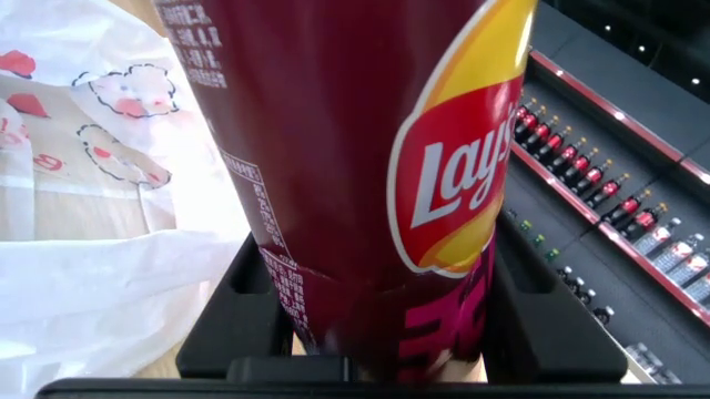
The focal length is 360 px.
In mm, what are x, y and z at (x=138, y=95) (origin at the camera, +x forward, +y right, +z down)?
(308, -186, -93)

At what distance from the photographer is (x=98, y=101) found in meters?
0.29

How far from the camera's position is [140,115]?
310 millimetres

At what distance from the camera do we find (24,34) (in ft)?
0.83

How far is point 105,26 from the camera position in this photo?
27.5 centimetres

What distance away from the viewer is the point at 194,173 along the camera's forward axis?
0.960 feet

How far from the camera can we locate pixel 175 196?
0.28 m

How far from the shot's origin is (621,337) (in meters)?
1.43

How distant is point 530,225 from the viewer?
5.517 feet

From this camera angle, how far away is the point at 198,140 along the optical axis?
308mm

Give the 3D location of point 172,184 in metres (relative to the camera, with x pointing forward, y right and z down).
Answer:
(0.290, -0.147, -0.015)
